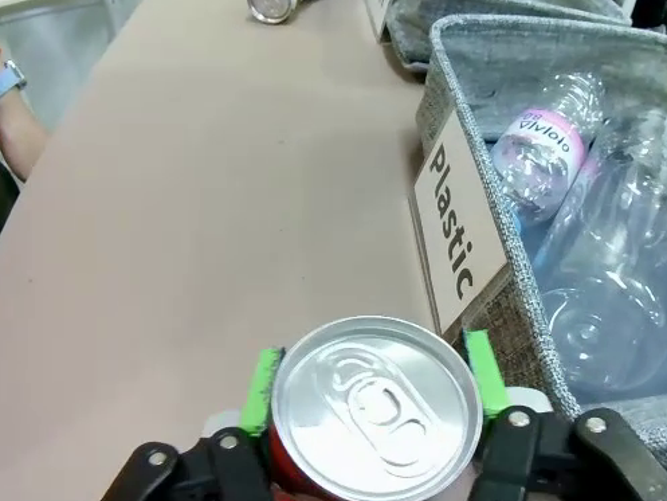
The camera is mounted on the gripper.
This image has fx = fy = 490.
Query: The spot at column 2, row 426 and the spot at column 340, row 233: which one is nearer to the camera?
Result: spot at column 2, row 426
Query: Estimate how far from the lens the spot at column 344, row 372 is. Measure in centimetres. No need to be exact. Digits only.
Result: 12
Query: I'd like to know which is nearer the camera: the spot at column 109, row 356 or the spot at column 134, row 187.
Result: spot at column 109, row 356
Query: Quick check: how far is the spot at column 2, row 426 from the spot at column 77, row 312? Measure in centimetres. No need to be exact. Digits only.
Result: 8
